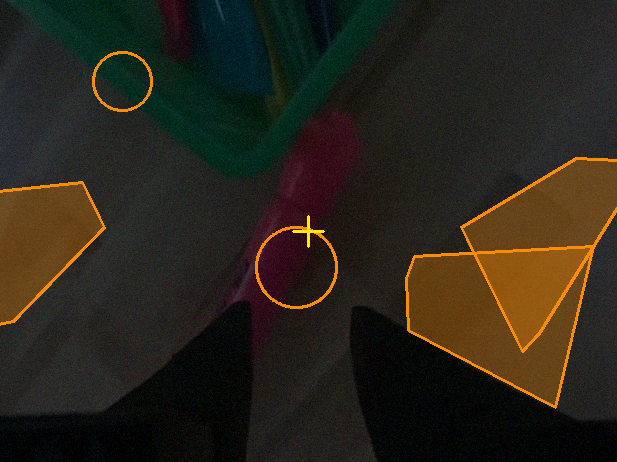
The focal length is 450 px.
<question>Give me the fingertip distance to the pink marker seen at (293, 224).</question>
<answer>28mm</answer>
